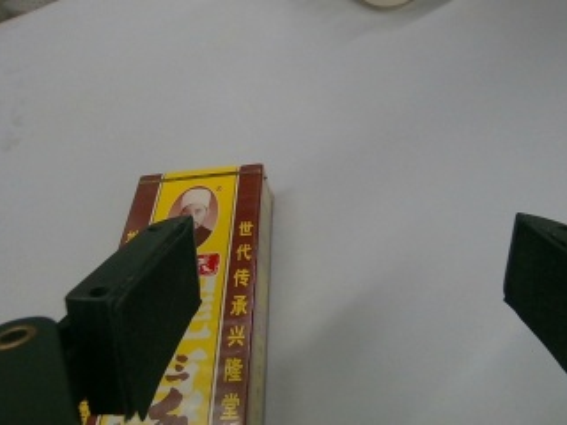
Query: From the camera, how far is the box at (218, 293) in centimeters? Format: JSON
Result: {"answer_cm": 14.1}
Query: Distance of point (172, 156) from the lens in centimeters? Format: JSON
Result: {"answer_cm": 22.1}
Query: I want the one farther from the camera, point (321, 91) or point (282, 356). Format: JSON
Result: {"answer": "point (321, 91)"}
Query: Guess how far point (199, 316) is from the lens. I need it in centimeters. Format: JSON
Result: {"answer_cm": 13.7}
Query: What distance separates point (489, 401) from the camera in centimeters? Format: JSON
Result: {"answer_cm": 12.5}
